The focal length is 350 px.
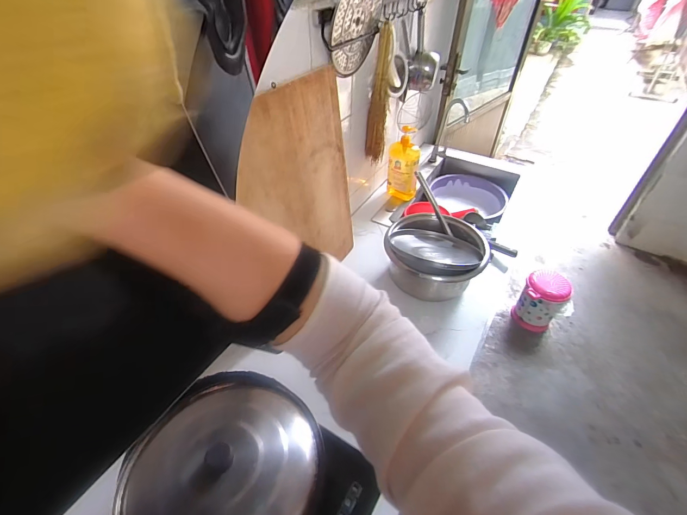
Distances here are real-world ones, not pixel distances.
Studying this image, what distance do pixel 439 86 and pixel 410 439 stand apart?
188.0cm

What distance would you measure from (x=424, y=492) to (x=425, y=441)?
26 mm

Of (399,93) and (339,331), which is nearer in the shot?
(339,331)

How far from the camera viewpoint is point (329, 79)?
34.61 inches

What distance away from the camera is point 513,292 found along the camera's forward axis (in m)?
2.23

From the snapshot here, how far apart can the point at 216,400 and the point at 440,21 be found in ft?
5.93

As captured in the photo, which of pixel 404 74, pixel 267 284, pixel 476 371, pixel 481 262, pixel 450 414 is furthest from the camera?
pixel 476 371

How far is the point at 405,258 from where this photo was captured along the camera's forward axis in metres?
1.03

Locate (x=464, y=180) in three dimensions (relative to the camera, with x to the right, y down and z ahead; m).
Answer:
(0.619, -0.395, 1.797)

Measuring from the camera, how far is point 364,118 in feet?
3.90

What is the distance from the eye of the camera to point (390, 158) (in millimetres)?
1421

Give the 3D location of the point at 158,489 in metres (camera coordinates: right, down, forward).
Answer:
(-0.279, 0.350, 0.532)

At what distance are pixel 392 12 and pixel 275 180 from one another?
0.69 meters

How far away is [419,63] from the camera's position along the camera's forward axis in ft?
4.35

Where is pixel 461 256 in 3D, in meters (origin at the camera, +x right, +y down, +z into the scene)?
(0.342, -0.002, 1.026)

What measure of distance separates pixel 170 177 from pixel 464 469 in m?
0.24

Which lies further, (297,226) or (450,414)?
(297,226)

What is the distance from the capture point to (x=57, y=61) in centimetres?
7.7

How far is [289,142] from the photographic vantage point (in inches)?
31.85

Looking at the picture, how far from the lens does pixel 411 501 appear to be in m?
0.20

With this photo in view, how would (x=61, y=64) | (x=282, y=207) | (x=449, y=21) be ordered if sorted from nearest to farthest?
(x=61, y=64)
(x=282, y=207)
(x=449, y=21)

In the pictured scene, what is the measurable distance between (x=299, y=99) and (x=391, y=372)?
731mm

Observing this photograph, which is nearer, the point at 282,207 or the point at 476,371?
the point at 282,207
